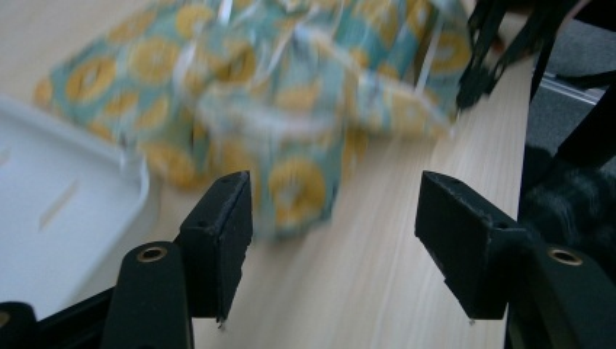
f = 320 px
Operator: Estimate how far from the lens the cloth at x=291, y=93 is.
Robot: 9.2 inches
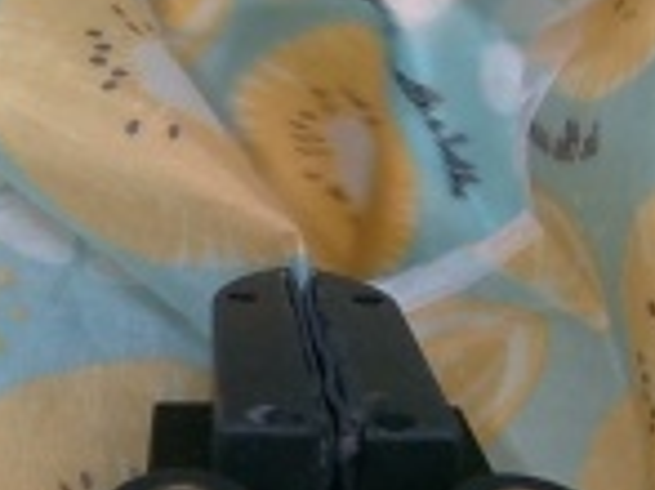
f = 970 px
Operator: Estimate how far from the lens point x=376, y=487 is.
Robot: 3.1 inches
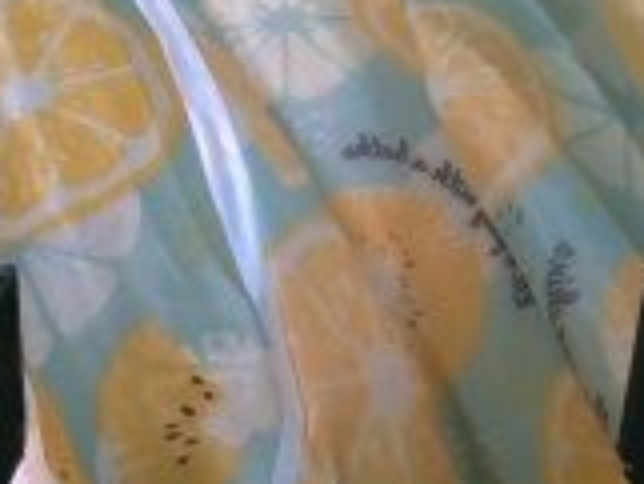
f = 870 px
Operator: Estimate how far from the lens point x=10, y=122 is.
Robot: 5.3 inches
